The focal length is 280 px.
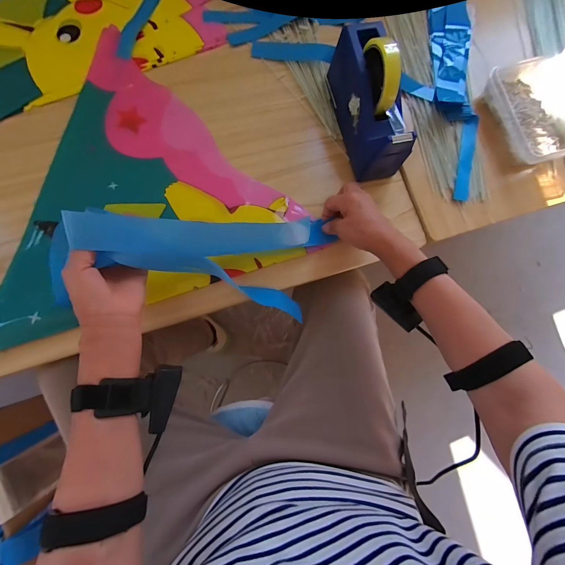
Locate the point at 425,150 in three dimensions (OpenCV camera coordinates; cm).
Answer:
(24.9, -23.1, 49.4)

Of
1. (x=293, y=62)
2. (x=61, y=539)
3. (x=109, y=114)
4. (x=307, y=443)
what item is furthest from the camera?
(x=293, y=62)

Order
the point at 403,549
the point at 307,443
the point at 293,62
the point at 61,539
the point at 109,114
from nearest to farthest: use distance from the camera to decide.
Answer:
the point at 403,549, the point at 61,539, the point at 307,443, the point at 109,114, the point at 293,62

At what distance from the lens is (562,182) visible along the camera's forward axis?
0.505 m

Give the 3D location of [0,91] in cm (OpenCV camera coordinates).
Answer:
(-44.8, -30.4, 44.9)

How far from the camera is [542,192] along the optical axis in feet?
1.646

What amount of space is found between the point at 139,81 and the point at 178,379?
0.473 metres

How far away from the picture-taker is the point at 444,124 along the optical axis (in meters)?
0.506

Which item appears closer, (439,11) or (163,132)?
(163,132)

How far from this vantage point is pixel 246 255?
433 mm

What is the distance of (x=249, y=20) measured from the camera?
503 millimetres

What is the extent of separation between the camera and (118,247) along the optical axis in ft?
1.089

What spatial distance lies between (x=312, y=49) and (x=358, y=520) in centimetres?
66.9

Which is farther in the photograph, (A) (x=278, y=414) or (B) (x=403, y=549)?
(A) (x=278, y=414)

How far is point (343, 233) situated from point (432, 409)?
730mm

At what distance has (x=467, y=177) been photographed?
1.607 feet

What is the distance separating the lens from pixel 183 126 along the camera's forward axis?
46.3 cm

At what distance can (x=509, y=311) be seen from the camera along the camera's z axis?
1.082 meters

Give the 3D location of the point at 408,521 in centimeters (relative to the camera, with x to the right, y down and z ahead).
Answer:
(11.0, 20.9, 24.7)

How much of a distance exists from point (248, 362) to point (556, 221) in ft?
3.937

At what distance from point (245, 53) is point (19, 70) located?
36.5cm

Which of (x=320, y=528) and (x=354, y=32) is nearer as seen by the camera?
(x=320, y=528)

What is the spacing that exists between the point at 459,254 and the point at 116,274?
128.7 cm
